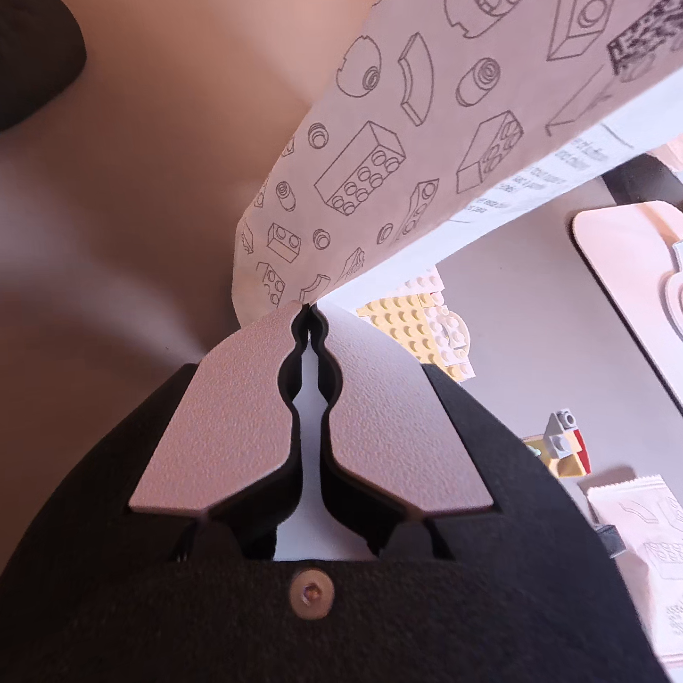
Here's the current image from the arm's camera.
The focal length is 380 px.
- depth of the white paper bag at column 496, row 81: 8.1 cm
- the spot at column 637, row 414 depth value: 26.1 cm
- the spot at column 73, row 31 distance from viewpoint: 19.0 cm
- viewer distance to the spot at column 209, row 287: 18.1 cm
